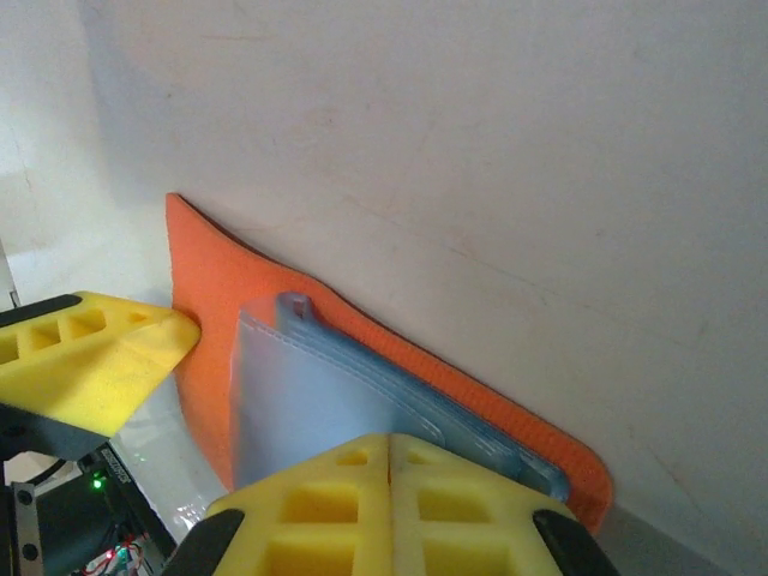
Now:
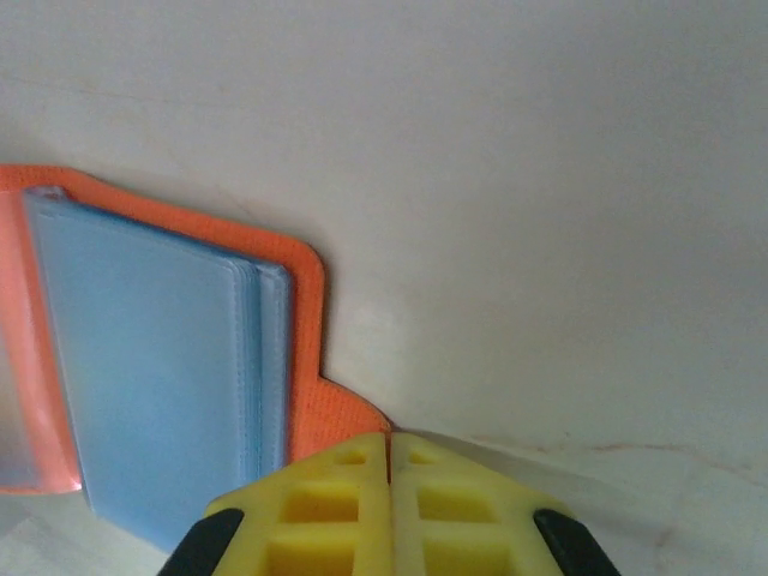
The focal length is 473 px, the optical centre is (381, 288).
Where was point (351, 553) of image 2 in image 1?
on the gripper
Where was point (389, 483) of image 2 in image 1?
on the gripper
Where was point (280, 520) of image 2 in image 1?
on the gripper
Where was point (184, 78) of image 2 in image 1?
[636, 297]
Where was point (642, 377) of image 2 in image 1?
out of view
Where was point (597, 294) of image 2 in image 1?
out of view
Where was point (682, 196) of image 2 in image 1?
out of view
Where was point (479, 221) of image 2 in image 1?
out of view
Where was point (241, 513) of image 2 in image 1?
on the gripper
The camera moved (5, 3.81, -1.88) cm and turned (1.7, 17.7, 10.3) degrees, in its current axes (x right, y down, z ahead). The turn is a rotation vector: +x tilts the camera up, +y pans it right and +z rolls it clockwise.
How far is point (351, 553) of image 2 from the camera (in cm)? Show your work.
In image 1: it moves with the camera, so can't triangulate
Depth by eye ≈ 5.8 cm
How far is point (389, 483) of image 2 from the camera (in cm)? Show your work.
In image 1: it moves with the camera, so can't triangulate
Depth by eye ≈ 7.2 cm
